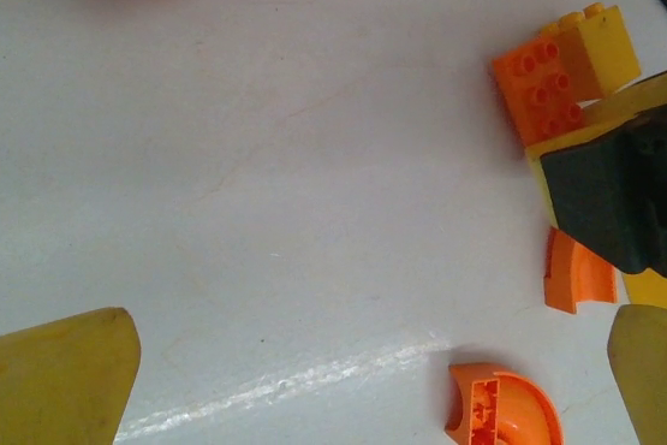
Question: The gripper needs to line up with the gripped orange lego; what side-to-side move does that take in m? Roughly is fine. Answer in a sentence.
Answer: I need to move sideways to line up with the gripped orange lego, and the move is 0.08 metres to the right.

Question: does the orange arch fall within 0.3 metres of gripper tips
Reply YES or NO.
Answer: YES

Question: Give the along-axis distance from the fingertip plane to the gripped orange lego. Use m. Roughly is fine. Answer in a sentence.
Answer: In the gripper's forward direction, the gap from the tips to the gripped orange lego measures 0.15 metres.

